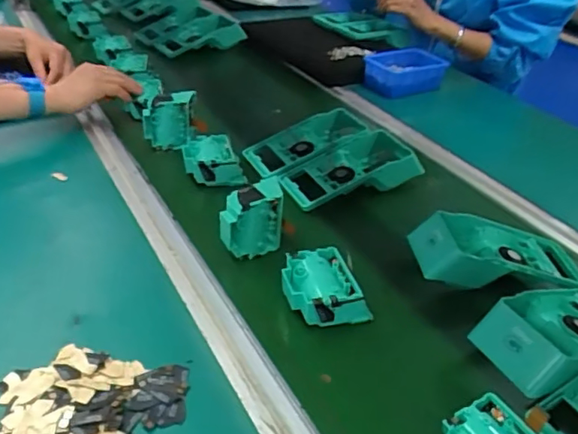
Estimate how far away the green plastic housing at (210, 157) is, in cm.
72.4
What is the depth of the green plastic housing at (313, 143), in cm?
78.8
